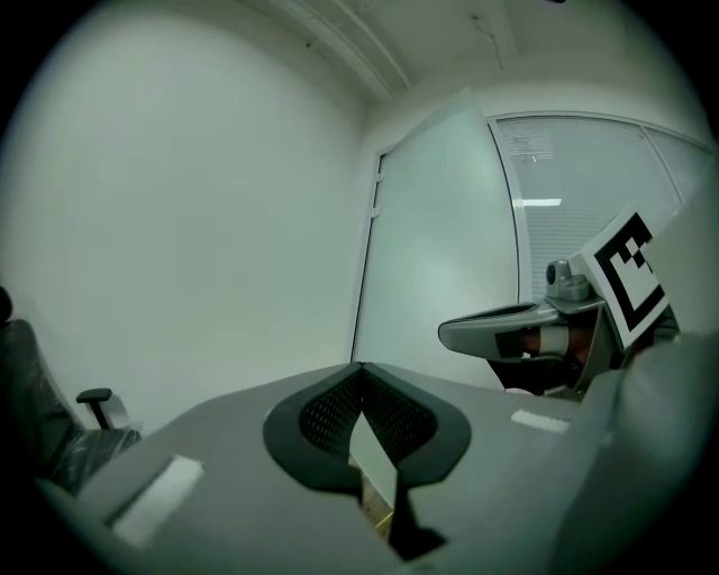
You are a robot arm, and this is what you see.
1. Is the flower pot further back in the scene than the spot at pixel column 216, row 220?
The camera can't see the flower pot from here.
